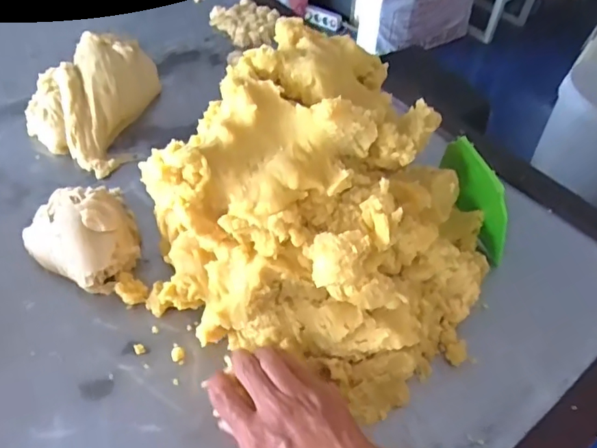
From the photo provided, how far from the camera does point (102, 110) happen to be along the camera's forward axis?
0.605m

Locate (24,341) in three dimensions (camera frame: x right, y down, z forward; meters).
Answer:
(-0.241, 0.103, 0.451)

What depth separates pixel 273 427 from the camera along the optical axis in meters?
0.361

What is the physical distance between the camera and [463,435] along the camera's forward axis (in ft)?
1.377

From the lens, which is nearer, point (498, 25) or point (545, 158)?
point (545, 158)

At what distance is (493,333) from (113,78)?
0.513 meters

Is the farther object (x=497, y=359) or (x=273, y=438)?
(x=497, y=359)

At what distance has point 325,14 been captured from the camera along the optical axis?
87.03 inches

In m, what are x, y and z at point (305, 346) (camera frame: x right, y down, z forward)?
(0.006, 0.103, 0.434)

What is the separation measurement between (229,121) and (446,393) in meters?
0.294

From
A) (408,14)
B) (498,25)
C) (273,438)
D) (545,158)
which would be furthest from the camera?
(498,25)

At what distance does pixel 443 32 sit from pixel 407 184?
1900 millimetres

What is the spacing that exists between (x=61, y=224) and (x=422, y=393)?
0.362 meters

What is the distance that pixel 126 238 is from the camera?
490mm

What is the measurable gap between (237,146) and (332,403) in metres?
0.204

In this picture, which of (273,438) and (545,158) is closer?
(273,438)

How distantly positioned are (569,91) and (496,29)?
88.3cm

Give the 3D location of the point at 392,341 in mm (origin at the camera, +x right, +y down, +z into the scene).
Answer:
(74, 92, 401)

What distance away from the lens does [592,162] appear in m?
1.418

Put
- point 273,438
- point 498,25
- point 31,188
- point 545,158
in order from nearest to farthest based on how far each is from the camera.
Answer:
point 273,438
point 31,188
point 545,158
point 498,25

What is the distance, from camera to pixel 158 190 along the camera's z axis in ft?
1.306

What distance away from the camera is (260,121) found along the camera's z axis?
0.405 m

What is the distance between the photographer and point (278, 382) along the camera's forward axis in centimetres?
38.0
